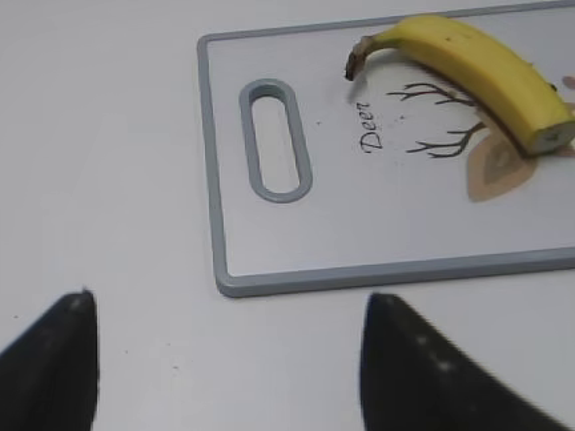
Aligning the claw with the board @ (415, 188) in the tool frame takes 12 centimeters right and 8 centimeters down.
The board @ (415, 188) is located 31 centimeters from the end effector's fingertips.
